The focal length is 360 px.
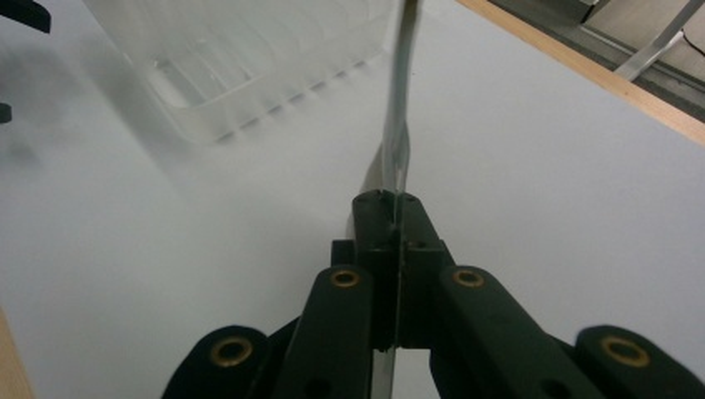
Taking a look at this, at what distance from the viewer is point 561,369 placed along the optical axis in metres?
0.050

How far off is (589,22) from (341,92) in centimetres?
158.5

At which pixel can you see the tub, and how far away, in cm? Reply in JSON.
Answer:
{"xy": [240, 57], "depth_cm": 35.7}

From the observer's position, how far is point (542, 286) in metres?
0.251

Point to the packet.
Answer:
[401,107]

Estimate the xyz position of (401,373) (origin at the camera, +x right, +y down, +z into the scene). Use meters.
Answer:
(0.030, 0.104, 0.216)

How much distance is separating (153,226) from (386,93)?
9.03 inches

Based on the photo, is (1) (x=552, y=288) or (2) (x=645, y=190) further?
(2) (x=645, y=190)

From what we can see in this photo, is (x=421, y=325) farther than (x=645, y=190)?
No

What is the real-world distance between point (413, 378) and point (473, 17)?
1.243 feet

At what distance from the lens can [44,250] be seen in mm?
257

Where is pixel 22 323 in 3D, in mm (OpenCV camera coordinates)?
(-213, 80, 232)

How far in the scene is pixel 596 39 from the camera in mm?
1398

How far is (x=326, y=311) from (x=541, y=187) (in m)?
0.281

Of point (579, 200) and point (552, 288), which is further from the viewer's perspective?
point (579, 200)

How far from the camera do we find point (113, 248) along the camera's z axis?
0.259m

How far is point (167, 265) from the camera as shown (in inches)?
10.02

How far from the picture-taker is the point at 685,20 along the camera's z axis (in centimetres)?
120.7

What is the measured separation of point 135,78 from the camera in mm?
343
